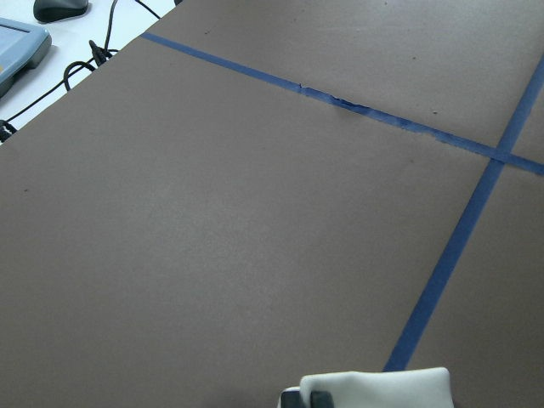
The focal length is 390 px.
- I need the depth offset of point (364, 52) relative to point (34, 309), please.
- 10.8 centimeters
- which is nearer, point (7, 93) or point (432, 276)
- point (432, 276)
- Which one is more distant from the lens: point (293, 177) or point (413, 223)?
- point (293, 177)
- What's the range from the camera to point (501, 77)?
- 33.2 centimeters
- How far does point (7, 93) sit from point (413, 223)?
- 67.1 centimeters
